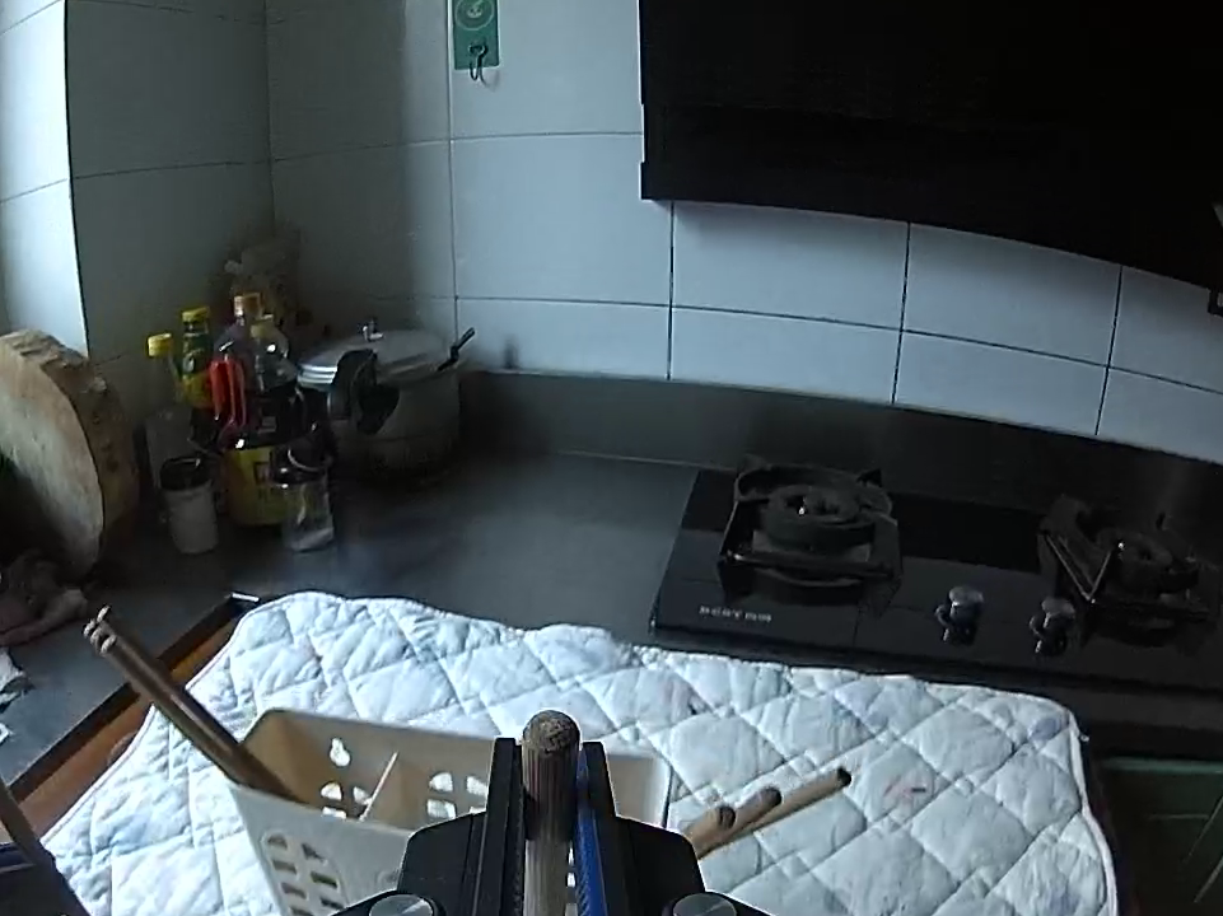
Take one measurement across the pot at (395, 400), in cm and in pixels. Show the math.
True size ≈ 19.6 cm
Opposite edges: (375, 476), (388, 332)
Size in the image = √((388 - 375)² + (476 - 332)²) = 145 px
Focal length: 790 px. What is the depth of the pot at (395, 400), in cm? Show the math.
Depth = focal length × true size / size in the image = 790 × 19.6 / 145 = 106.8 cm
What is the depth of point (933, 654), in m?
0.683
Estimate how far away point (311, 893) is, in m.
0.344
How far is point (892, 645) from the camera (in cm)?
70.1
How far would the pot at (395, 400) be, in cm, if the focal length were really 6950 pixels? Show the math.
Depth = focal length × true size / size in the image = 6950 × 19.6 / 145 = 939.4 cm
